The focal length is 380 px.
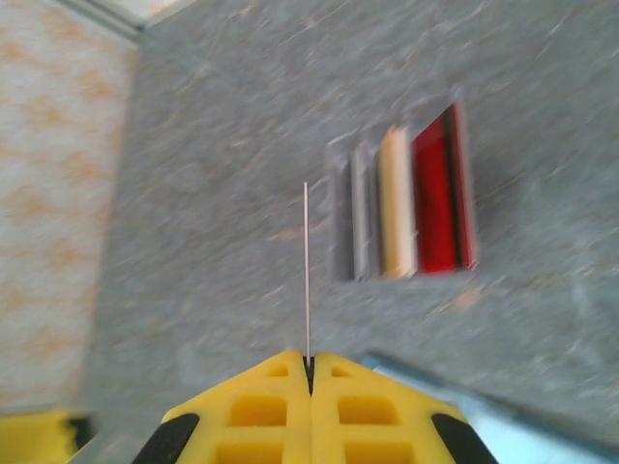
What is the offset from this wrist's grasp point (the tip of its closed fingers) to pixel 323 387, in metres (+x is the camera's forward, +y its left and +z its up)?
(-0.021, -0.002, 0.005)

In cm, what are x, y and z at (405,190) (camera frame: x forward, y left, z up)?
(21.2, -5.2, 2.1)

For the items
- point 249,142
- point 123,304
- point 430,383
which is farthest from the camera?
point 123,304

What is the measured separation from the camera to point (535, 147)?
0.753 ft

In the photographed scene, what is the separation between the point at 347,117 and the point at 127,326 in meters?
0.401

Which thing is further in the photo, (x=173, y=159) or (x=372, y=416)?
(x=173, y=159)

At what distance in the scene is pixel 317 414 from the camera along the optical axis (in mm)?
63

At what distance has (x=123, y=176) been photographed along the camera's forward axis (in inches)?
22.62

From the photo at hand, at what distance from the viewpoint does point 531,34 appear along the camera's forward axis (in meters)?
0.240

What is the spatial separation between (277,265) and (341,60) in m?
0.194

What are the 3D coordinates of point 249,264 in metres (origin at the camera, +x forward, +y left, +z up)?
(0.372, 0.063, -0.035)

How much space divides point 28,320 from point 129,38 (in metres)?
0.484

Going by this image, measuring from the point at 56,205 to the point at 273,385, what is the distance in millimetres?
641

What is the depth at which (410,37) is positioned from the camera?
0.971 feet

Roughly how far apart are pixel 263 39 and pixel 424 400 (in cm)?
42.5

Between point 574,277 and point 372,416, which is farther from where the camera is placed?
point 574,277

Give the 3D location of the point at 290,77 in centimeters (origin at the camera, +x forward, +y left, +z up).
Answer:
(37.5, 2.3, 15.0)

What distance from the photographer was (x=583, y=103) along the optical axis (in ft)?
0.713

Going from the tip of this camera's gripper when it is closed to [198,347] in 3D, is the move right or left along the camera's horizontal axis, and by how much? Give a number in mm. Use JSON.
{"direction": "left", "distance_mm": 123}

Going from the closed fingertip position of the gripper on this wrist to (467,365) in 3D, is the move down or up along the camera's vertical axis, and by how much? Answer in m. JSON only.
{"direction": "down", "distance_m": 0.051}

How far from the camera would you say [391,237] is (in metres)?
0.224

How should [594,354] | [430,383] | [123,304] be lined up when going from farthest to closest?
[123,304] > [430,383] > [594,354]

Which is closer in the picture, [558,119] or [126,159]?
[558,119]

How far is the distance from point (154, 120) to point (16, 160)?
208 mm

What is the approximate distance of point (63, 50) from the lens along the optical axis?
0.581 m

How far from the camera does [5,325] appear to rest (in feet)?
1.756

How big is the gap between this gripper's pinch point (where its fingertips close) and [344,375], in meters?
0.016
